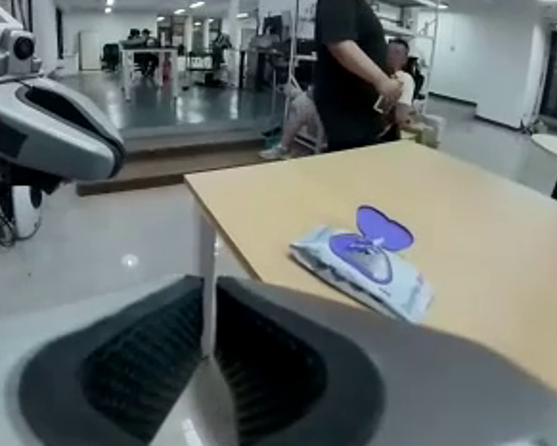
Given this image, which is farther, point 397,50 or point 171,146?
point 171,146

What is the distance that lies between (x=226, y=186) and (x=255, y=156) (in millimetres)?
2172

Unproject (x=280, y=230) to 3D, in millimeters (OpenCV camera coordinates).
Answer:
(4, 16, 597)

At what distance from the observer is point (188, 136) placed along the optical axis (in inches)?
107.66

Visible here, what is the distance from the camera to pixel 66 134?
0.131m

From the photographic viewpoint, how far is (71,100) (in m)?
0.160

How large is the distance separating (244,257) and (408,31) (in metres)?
3.663

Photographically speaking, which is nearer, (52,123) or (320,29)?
(52,123)

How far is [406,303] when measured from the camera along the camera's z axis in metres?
0.431

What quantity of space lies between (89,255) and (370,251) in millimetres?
1542

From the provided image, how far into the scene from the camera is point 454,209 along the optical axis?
74.3cm

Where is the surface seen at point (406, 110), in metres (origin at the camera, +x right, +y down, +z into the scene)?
(1.018, -0.802, 2.092)

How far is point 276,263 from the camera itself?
51.6cm

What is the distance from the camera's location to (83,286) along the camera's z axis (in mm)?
1285

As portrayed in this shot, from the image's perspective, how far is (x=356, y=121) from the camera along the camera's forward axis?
137.1 centimetres

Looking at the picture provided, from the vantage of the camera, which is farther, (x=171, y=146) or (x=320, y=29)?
(x=171, y=146)

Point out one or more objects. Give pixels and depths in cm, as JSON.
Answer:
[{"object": "pack", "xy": [360, 259], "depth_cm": 47.7}]

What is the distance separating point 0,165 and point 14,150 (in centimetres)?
6.0
